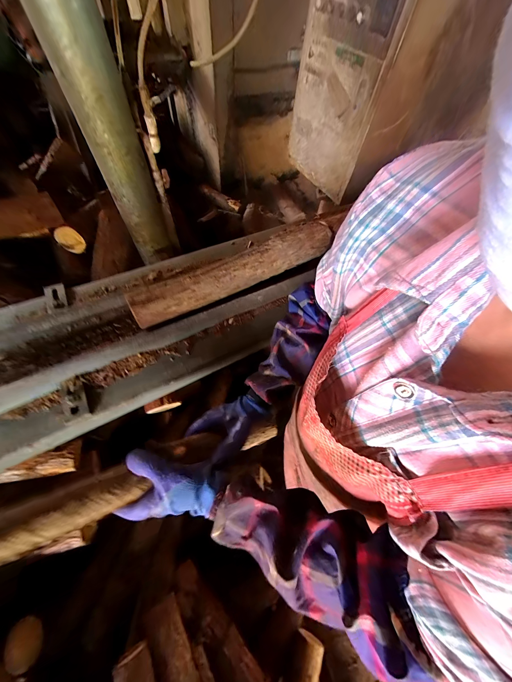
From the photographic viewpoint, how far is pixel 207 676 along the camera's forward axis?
61.8cm

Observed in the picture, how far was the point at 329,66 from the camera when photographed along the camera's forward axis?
0.784m

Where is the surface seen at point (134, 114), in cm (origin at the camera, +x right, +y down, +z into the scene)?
(-41.1, -76.9, 81.3)

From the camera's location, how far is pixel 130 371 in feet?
1.592

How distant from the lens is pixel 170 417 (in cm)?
109.3

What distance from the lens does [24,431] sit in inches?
16.51

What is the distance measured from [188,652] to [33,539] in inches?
25.19

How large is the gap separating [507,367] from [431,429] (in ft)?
0.193

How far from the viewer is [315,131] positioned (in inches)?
35.89

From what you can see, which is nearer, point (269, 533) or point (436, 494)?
point (436, 494)

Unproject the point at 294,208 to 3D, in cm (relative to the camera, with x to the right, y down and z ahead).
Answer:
(33.7, -116.4, 210.4)

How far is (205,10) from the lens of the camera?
1.444 m

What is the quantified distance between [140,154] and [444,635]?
128.5 cm

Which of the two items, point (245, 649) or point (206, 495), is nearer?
point (206, 495)

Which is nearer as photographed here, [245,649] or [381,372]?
[381,372]

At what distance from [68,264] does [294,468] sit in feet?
4.488

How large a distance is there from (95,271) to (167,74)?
1929 millimetres

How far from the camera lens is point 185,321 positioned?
51.9cm

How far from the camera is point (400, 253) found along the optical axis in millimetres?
206

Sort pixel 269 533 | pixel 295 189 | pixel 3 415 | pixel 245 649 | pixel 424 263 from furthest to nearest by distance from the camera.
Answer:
pixel 295 189 → pixel 245 649 → pixel 3 415 → pixel 269 533 → pixel 424 263

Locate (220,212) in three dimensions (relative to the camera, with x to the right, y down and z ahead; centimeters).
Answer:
(-30.8, -110.5, 206.0)

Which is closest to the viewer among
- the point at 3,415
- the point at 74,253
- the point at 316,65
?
the point at 3,415
